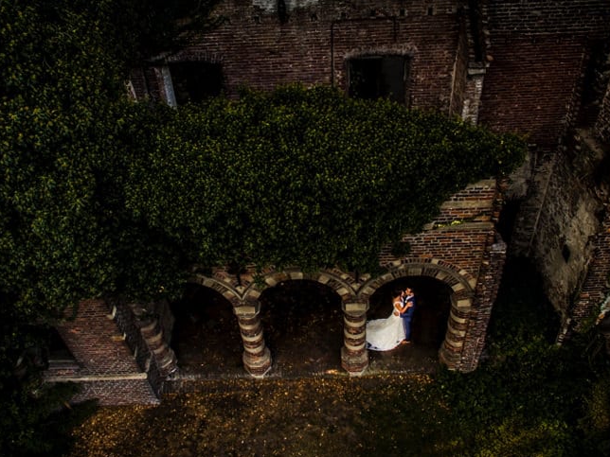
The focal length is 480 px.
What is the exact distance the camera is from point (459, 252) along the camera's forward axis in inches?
370

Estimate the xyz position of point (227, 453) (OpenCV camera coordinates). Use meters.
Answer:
(-1.68, 4.92, 10.88)

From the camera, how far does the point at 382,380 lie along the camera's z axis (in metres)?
11.9

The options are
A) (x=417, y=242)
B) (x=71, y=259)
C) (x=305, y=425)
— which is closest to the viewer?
(x=71, y=259)

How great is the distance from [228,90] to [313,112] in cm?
494

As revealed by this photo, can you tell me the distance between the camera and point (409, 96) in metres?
12.6

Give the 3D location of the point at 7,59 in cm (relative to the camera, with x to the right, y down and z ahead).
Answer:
(-449, -256, 726)

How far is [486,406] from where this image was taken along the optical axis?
10973 millimetres

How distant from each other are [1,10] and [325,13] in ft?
22.0

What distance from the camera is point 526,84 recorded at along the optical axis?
11803 mm

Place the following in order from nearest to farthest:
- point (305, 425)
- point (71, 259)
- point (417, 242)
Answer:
point (71, 259) → point (417, 242) → point (305, 425)

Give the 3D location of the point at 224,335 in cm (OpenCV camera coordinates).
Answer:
(-212, 283, 1302)

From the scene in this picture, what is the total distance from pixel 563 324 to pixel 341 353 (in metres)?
5.24

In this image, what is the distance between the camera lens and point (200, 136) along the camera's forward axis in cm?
839

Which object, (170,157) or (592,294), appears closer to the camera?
(170,157)

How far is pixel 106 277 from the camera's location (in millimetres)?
8051

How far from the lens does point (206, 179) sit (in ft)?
25.4

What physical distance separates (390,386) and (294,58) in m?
8.48

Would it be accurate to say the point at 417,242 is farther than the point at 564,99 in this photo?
No

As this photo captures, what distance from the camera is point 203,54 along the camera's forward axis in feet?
39.1

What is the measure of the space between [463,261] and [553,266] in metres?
4.00

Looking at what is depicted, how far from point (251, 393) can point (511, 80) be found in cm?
1002

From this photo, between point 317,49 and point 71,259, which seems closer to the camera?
point 71,259
